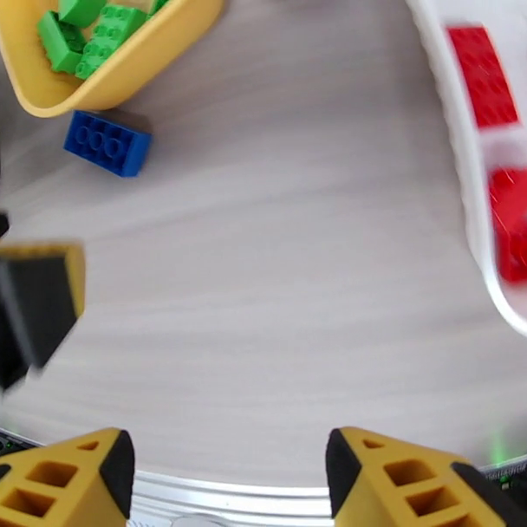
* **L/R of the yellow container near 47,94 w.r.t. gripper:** left
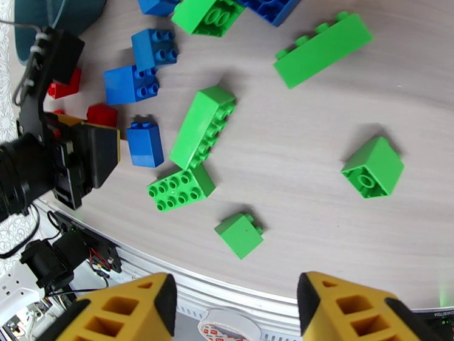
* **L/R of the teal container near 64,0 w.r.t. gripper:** left
